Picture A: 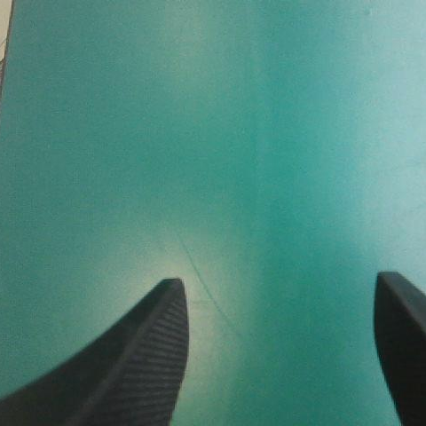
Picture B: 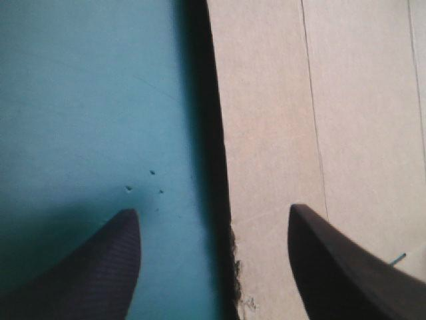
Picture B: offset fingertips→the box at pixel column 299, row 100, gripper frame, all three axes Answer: right: 6.1 centimetres, up: 1.9 centimetres, forward: 12.0 centimetres
